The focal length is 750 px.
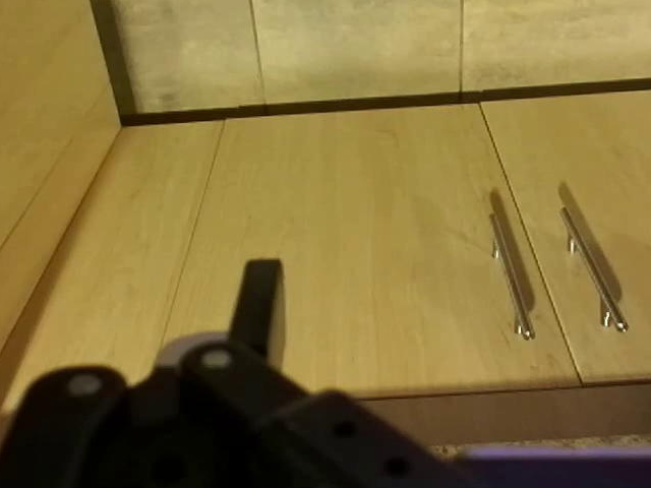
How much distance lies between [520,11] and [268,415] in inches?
48.32

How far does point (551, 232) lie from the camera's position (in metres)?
0.891

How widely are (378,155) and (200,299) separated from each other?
14.82 inches

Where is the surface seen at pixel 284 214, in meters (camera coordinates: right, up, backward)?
(-0.053, 0.040, -0.972)

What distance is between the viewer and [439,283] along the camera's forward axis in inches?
32.64

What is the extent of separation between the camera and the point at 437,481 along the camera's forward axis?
0.274 ft

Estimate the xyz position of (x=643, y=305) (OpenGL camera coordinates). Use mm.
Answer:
(332, -64, -773)

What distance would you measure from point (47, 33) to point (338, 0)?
467 millimetres

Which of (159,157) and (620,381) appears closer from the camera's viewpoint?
(620,381)

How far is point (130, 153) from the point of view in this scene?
1.150 metres

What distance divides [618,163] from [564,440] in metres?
0.503

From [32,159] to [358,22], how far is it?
23.08 inches

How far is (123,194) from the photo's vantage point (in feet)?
3.430

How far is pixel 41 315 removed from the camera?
0.838 meters

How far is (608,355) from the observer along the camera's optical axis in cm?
71.8

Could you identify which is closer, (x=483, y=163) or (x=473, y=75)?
(x=483, y=163)

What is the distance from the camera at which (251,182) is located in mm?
1044

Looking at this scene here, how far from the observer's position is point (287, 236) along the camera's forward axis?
0.928 m

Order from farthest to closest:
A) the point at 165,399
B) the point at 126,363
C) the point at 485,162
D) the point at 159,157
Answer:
the point at 159,157
the point at 485,162
the point at 126,363
the point at 165,399

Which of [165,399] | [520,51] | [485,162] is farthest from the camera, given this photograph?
[520,51]

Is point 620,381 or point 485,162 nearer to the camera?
point 620,381

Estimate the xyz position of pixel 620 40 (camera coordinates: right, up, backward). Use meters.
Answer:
(0.499, 0.345, -1.233)
